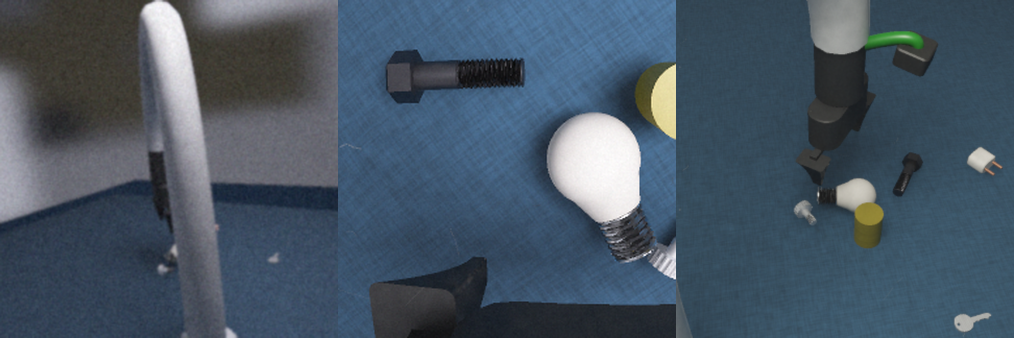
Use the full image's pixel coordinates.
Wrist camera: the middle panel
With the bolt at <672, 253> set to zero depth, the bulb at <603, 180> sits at -3.5 centimeters.
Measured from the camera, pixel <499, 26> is 24.5 centimeters away.
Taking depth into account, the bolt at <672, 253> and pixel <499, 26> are 15.9 centimeters apart.
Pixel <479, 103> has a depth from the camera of 25.6 centimeters.
